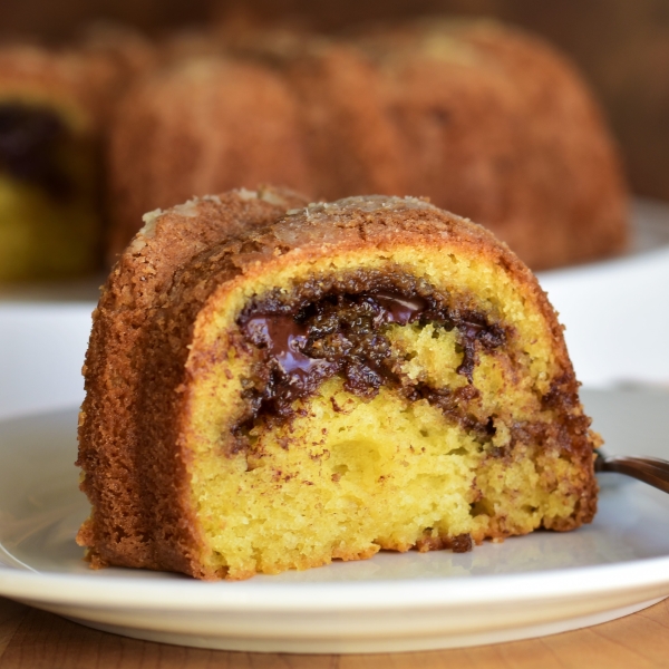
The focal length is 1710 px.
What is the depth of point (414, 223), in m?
0.335
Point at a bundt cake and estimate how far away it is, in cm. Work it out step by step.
Pixel: (323, 389)
Endpoints: (87, 394), (573, 385)
Size in pixels = √((573 - 87)² + (394 - 385)²) = 486 px
True size ≈ 9.5 cm
Distance from the camera = focal length · true size / size in pixels = 1710 · 9.5 / 486 = 33.4 cm
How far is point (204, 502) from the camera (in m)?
0.324
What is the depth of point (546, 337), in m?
0.346
